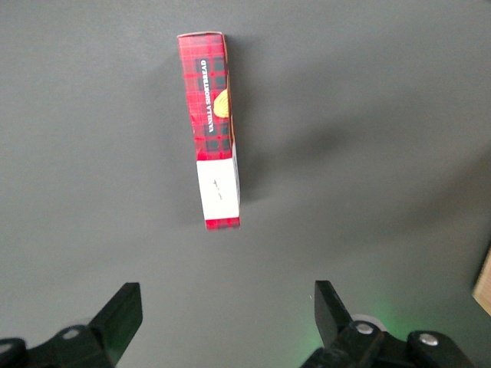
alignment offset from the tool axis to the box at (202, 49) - Left: 2.8 centimeters and up: 15.8 centimeters.
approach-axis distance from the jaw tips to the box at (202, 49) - 13.2 centimeters.
